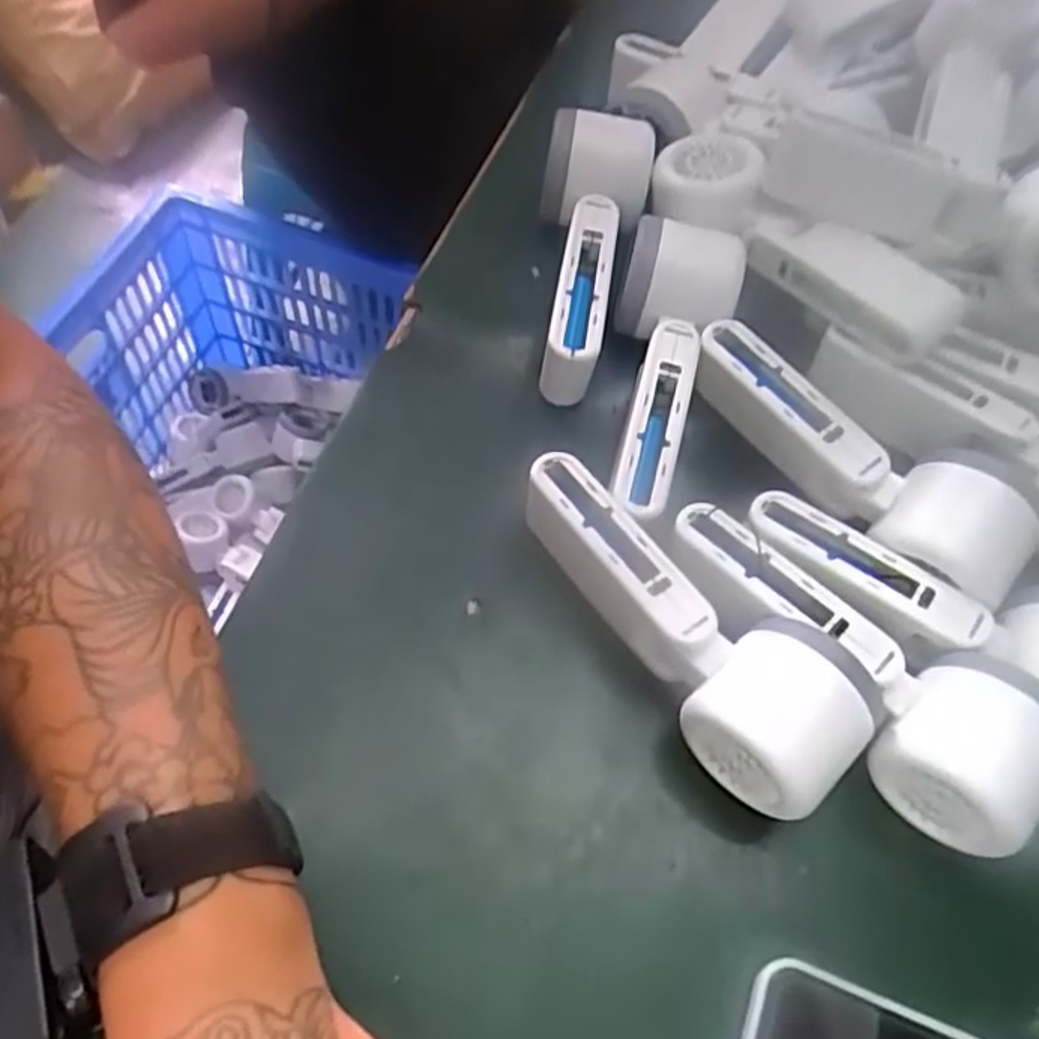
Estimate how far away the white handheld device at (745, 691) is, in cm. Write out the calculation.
Opposite edges: (527, 492), (860, 754)
Physical size ≈ 16.8 cm
Size in the image = √((860 − 527)² + (754 − 492)²) = 424 px
Focal length ≈ 870 px
Depth = focal length × physical size / size in the image = 870 × 16.8 / 424 = 34.5 cm
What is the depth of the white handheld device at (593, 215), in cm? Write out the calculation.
Opposite edges: (610, 113), (558, 406)
Physical size ≈ 14.8 cm
Size in the image = √((610 − 558)² + (406 − 113)²) = 298 px
Depth = focal length × physical size / size in the image = 870 × 14.8 / 298 = 43.2 cm
